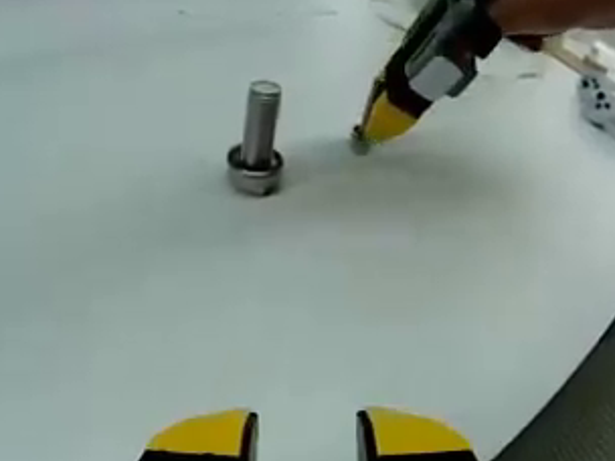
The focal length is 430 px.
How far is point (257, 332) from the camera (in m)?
0.197
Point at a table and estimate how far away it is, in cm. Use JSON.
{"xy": [33, 338], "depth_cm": 16.8}
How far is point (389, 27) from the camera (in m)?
0.640
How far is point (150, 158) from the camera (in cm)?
27.9
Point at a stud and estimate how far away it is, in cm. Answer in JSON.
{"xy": [261, 138], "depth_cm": 24.8}
